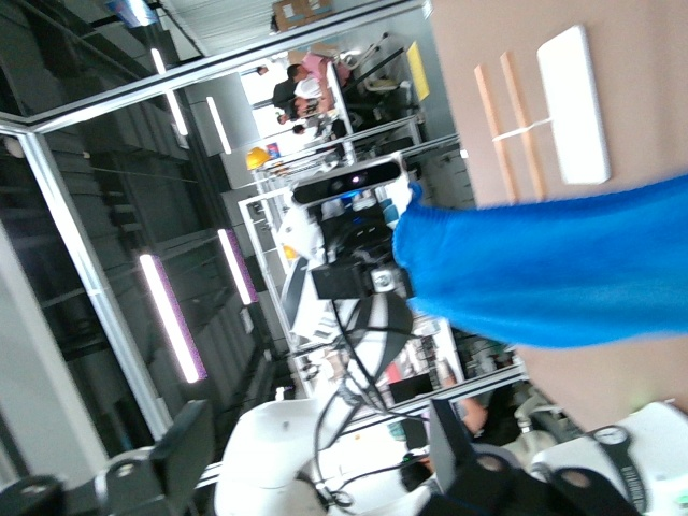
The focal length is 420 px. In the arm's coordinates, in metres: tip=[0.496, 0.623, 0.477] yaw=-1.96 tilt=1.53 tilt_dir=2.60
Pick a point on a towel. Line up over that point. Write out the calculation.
Towel: pixel (559, 270)
Spot straight below the gripper: right of the image
Error right in the image ≈ -0.014 m
Error up in the image ≈ -0.084 m
Image right, in the arm's axes = (cos(yaw), sin(yaw)) = (cos(-1.96), sin(-1.96)) = (-0.379, -0.925)
Image up, in the arm's axes = (-sin(yaw), cos(yaw)) = (0.925, -0.379)
Move = error right × image right + error up × image up = -0.014 × (-0.379, -0.925) + (-0.084) × (0.925, -0.379) = (-0.072, 0.045) m
New position = tip + move = (0.496, 0.623) + (-0.072, 0.045) = (0.424, 0.668) m
Length of the move = √((-0.072)² + 0.045²) = 0.085 m
Lined up before the move (within 0.02 m)? 0.085 ≥ 0.02, so no
